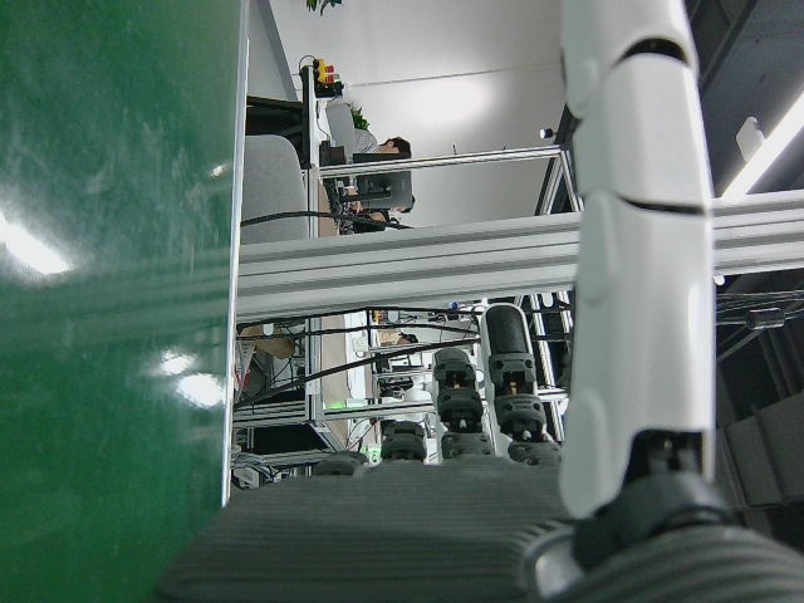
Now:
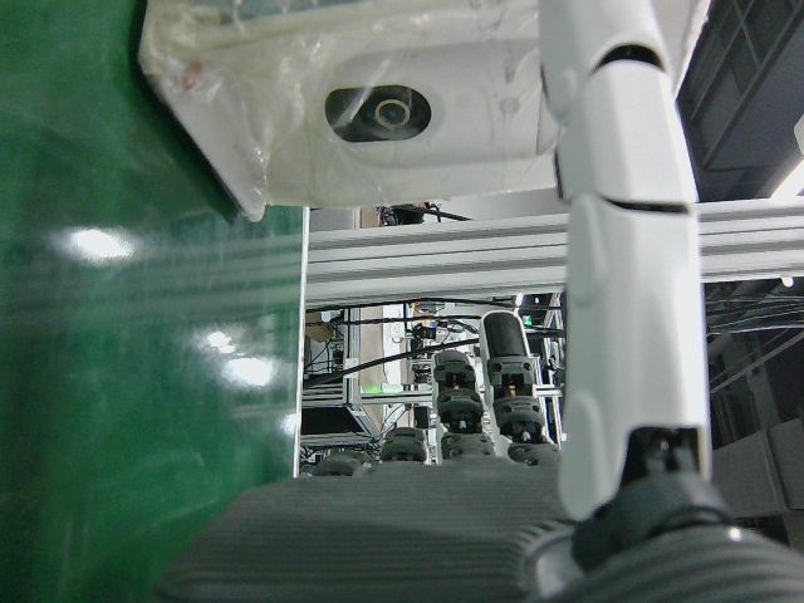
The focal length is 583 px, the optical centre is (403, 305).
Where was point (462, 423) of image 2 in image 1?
on the gripper
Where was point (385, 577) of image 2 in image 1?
on the gripper
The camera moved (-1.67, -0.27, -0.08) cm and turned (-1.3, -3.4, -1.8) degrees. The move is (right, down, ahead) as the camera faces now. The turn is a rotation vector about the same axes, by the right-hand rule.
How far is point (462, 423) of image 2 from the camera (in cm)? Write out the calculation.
In image 1: it moves with the camera, so can't triangulate
Depth by eye ~ 22.8 cm
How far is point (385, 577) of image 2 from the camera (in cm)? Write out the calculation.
In image 1: it moves with the camera, so can't triangulate
Depth by eye ~ 7.2 cm
